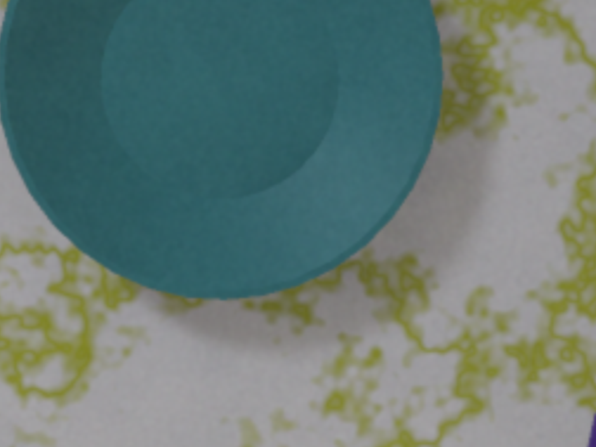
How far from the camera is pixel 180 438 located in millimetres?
393

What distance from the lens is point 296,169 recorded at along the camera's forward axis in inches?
15.03

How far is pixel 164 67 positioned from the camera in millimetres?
373

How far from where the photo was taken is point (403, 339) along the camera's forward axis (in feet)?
1.300

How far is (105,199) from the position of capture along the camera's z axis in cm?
36.8

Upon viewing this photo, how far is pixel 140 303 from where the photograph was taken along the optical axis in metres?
0.386

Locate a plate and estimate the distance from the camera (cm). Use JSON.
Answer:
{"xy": [218, 74], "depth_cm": 37.5}

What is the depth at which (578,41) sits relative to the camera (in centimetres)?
39.0
